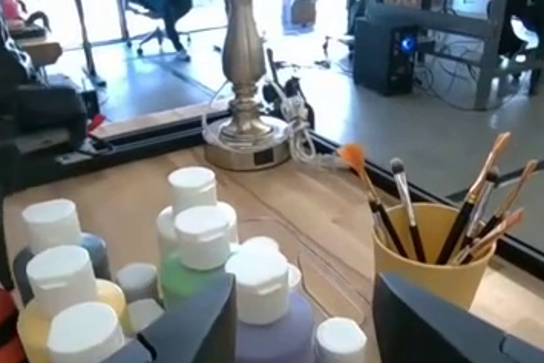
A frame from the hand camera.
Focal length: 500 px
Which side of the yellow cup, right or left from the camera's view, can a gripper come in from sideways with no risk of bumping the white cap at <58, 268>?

right

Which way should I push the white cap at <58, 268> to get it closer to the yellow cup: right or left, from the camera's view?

right

